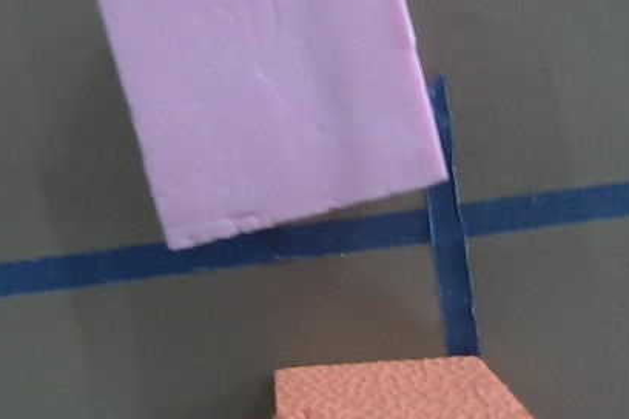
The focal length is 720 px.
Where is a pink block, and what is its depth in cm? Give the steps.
Position in the image: (267, 79)
Edge pixels: (127, 100), (411, 24)
Apparent size = sqrt((411 - 127)**2 + (100 - 24)**2) = 294 px
Actual size ~ 6.0 cm
Depth = focal length * actual size / apparent size = 720 * 6.0 / 294 = 14.7 cm
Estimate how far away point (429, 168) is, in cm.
14.8
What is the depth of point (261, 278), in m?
0.206
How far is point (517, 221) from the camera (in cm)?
20.3
